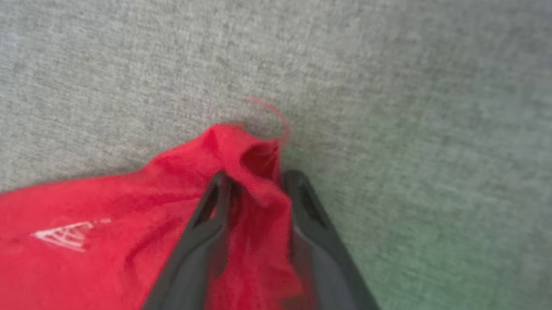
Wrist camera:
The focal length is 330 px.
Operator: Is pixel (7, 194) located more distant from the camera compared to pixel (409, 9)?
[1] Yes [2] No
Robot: [1]
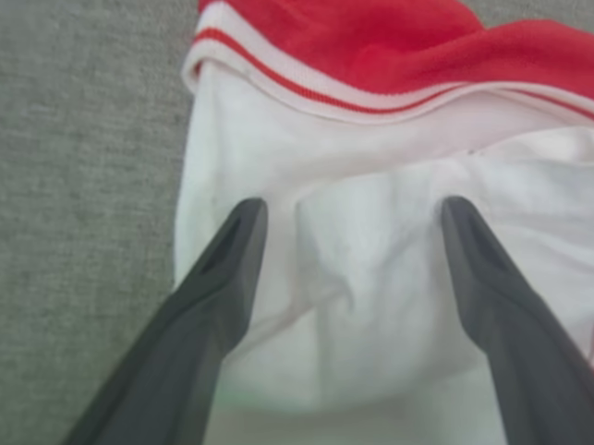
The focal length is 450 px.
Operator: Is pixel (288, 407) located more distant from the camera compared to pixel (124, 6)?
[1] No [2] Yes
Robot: [1]
